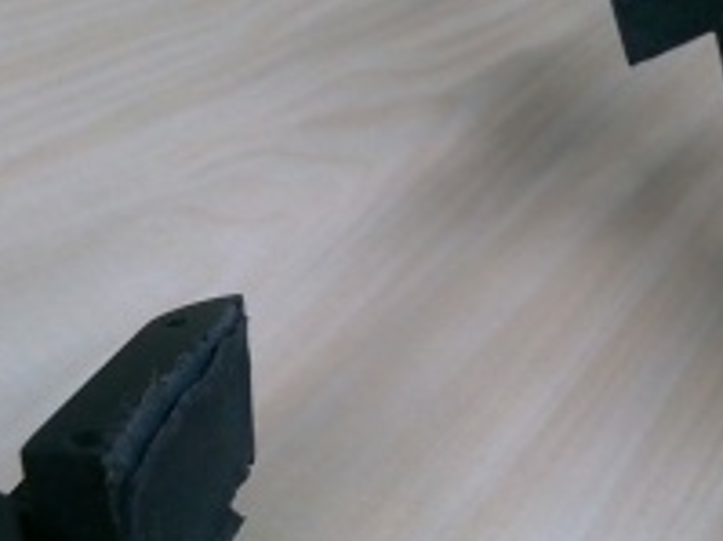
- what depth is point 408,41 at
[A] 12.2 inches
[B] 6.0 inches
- A
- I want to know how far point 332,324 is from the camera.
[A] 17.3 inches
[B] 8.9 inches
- B
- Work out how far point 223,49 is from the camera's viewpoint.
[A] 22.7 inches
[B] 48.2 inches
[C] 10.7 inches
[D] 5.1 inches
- C
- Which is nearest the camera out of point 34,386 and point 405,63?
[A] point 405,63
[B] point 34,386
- B
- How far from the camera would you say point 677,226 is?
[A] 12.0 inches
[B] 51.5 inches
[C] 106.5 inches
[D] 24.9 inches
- A
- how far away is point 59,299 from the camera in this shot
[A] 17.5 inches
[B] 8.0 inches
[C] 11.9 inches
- B
